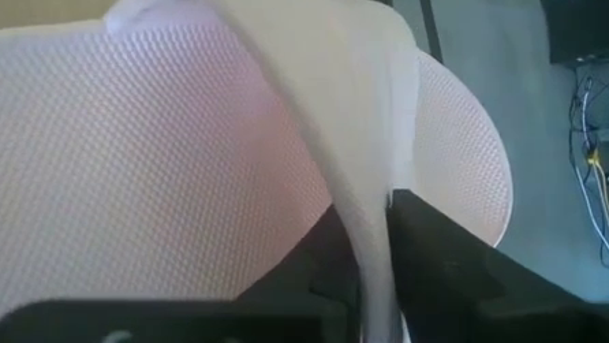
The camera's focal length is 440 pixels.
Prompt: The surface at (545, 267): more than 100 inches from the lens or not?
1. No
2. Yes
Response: 1. No

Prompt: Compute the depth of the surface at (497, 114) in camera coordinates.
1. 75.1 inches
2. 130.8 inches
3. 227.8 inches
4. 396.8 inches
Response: 1. 75.1 inches

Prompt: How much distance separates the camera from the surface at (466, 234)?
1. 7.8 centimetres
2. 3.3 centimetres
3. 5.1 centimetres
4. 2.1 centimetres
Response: 1. 7.8 centimetres

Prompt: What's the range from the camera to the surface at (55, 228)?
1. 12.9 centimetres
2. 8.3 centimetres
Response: 1. 12.9 centimetres

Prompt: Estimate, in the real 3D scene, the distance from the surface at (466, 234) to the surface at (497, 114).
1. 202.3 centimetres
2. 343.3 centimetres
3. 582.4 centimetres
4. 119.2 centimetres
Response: 1. 202.3 centimetres

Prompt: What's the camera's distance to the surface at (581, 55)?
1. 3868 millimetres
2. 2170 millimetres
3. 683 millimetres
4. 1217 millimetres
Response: 2. 2170 millimetres

